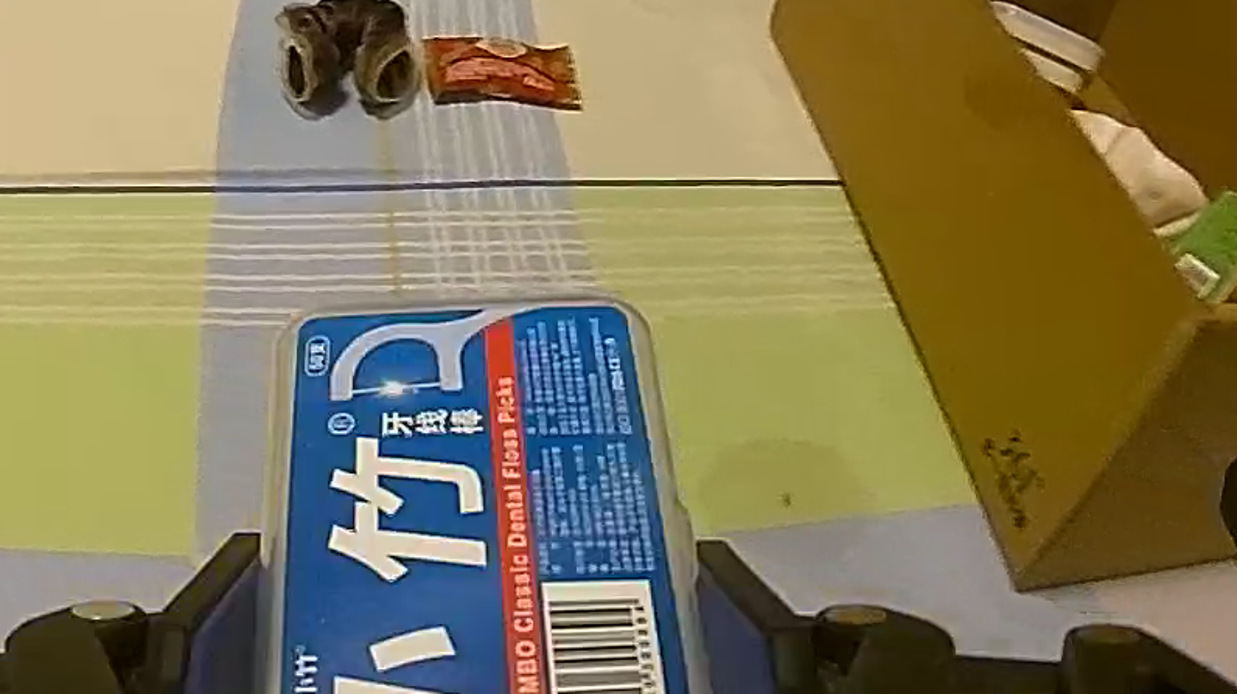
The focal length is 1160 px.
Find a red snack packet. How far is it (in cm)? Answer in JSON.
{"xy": [466, 69], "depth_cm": 51.0}
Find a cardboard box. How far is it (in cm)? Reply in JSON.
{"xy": [1097, 398], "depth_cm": 30.8}
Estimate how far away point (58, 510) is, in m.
0.339
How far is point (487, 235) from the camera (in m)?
0.455
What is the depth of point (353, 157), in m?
0.480
